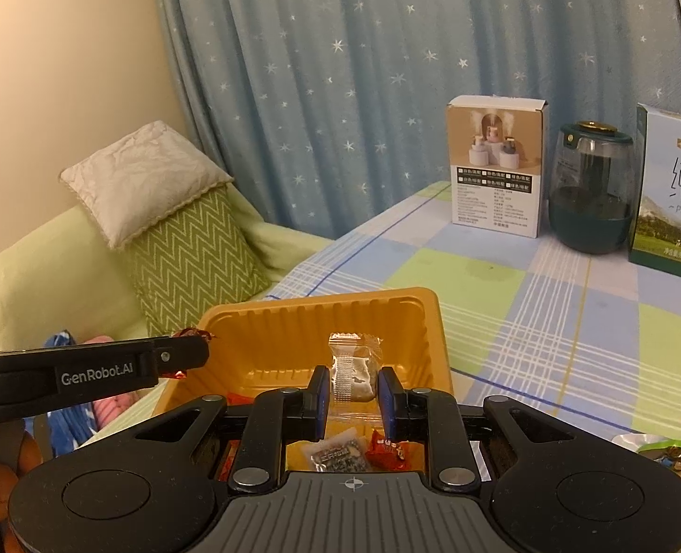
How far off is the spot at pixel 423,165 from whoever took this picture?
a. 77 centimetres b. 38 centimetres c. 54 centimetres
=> a
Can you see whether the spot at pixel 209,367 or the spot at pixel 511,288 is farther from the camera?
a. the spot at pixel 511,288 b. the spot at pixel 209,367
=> a
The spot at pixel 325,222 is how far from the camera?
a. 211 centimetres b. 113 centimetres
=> b
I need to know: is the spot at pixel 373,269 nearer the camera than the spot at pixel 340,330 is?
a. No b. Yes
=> a
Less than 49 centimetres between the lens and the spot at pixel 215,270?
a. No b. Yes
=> a
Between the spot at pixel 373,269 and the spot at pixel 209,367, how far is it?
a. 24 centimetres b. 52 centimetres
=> a
